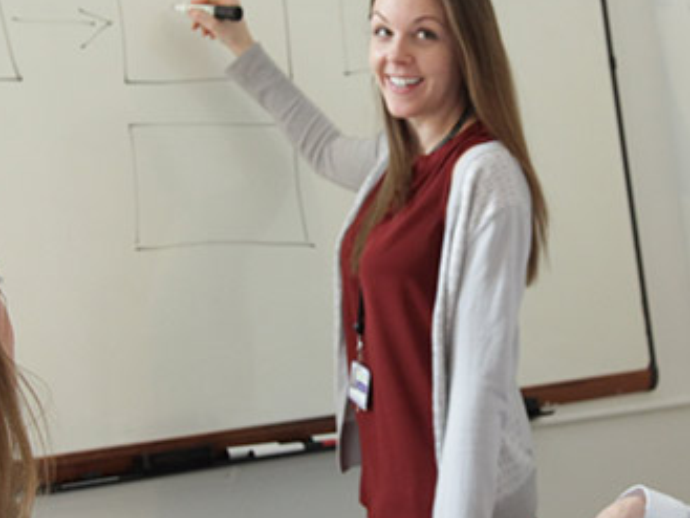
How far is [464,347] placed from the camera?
1.42 meters

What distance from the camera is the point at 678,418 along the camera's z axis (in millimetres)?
2375

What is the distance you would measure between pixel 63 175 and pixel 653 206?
1370 millimetres

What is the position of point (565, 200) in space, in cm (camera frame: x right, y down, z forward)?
(51, -14, 228)

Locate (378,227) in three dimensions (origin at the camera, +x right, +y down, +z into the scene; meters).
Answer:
(0.06, -0.05, 1.61)

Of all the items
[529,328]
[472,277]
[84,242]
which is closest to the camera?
[472,277]

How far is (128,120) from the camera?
191cm

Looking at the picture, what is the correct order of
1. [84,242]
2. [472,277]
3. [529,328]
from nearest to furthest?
[472,277]
[84,242]
[529,328]

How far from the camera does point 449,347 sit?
1.46 meters

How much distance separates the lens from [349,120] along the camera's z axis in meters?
2.08

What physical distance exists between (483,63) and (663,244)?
41.5 inches

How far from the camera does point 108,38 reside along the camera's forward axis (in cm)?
190

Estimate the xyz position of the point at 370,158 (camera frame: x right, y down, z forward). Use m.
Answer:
(0.05, -0.19, 1.87)

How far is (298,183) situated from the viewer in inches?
80.0

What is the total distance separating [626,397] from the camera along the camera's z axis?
232cm

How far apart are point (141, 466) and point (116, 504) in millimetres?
90

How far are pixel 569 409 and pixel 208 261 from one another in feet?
2.93

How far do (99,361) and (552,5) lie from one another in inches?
50.4

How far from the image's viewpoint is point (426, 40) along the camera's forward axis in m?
1.57

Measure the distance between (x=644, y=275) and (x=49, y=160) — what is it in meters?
1.37

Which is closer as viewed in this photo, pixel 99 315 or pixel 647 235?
pixel 99 315

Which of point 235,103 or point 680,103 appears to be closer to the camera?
point 235,103
